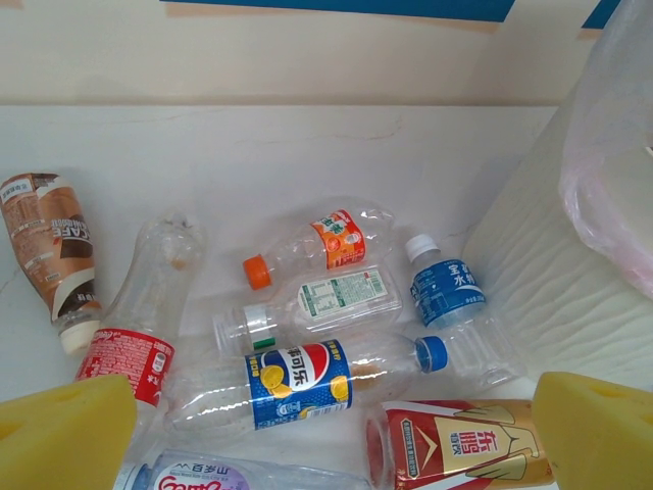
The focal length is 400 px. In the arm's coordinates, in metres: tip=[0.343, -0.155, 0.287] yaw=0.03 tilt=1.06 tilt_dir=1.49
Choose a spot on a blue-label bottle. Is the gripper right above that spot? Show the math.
Blue-label bottle: pixel (445, 291)
Spot straight below the gripper: (272, 476)
Offset right in the image ≈ 0.145 m
Offset up in the image ≈ 0.148 m
Image right, in the arm's axes = (cos(yaw), sin(yaw)) = (cos(0.03), sin(0.03)) = (1.000, 0.030)
Image up, in the arm's axes = (-sin(yaw), cos(yaw)) = (-0.030, 1.000)
Move = offset right * image right + offset up * image up = 0.145 * (1.000, 0.030) + 0.148 * (-0.030, 1.000) = (0.141, 0.152) m
New position = tip + move = (0.343, -0.155) + (0.141, 0.152) = (0.484, -0.003) m
Distance to move = sqrt(0.141^2 + 0.152^2) = 0.207 m
Lined up (within 0.02 m)? 0.207 >= 0.02, so no
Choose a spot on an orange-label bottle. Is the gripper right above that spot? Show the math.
Orange-label bottle: pixel (338, 238)
Spot straight below the gripper: (272, 476)
Offset right in the image ≈ 0.046 m
Offset up in the image ≈ 0.195 m
Image right, in the arm's axes = (cos(yaw), sin(yaw)) = (cos(0.03), sin(0.03)) = (1.000, 0.030)
Image up, in the arm's axes = (-sin(yaw), cos(yaw)) = (-0.030, 1.000)
Move = offset right * image right + offset up * image up = 0.046 * (1.000, 0.030) + 0.195 * (-0.030, 1.000) = (0.040, 0.196) m
New position = tip + move = (0.343, -0.155) + (0.040, 0.196) = (0.383, 0.041) m
Distance to move = sqrt(0.040^2 + 0.196^2) = 0.200 m
Lined up (within 0.02 m)? 0.200 >= 0.02, so no
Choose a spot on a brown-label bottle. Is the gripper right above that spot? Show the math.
Brown-label bottle: pixel (51, 240)
Spot straight below the gripper: (272, 476)
Offset right in the image ≈ -0.197 m
Offset up in the image ≈ 0.167 m
Image right, in the arm's axes = (cos(yaw), sin(yaw)) = (cos(0.03), sin(0.03)) = (1.000, 0.030)
Image up, in the arm's axes = (-sin(yaw), cos(yaw)) = (-0.030, 1.000)
Move = offset right * image right + offset up * image up = -0.197 * (1.000, 0.030) + 0.167 * (-0.030, 1.000) = (-0.202, 0.161) m
New position = tip + move = (0.343, -0.155) + (-0.202, 0.161) = (0.141, 0.006) m
Distance to move = sqrt((-0.202)^2 + 0.161^2) = 0.258 m
Lined up (within 0.02 m)? 0.258 >= 0.02, so no
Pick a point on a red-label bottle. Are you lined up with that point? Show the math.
Red-label bottle: pixel (128, 362)
Spot straight below the gripper: (272, 476)
Offset right in the image ≈ -0.109 m
Offset up in the image ≈ 0.067 m
Image right, in the arm's axes = (cos(yaw), sin(yaw)) = (cos(0.03), sin(0.03)) = (1.000, 0.030)
Image up, in the arm's axes = (-sin(yaw), cos(yaw)) = (-0.030, 1.000)
Move = offset right * image right + offset up * image up = -0.109 * (1.000, 0.030) + 0.067 * (-0.030, 1.000) = (-0.111, 0.064) m
New position = tip + move = (0.343, -0.155) + (-0.111, 0.064) = (0.232, -0.091) m
Distance to move = sqrt((-0.111)^2 + 0.064^2) = 0.128 m
Lined up (within 0.02 m)? 0.128 >= 0.02, so no
